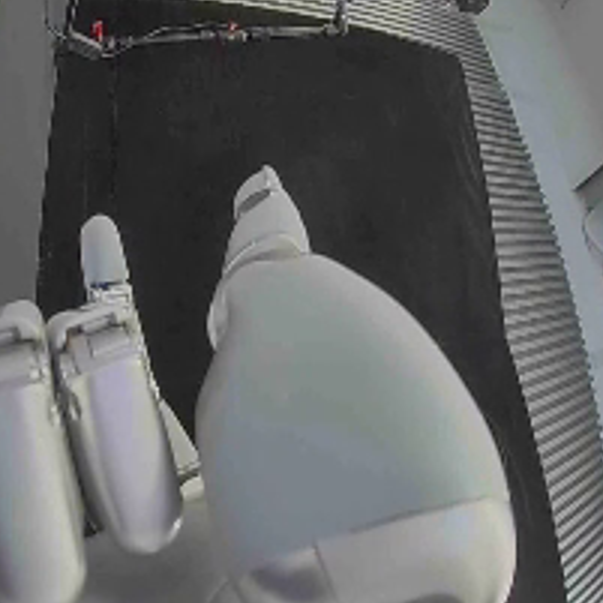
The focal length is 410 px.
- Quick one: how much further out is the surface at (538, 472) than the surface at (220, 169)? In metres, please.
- 0.281 meters
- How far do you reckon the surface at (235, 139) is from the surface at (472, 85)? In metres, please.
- 1.158 meters
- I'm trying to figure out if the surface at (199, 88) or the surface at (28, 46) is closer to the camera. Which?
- the surface at (28, 46)
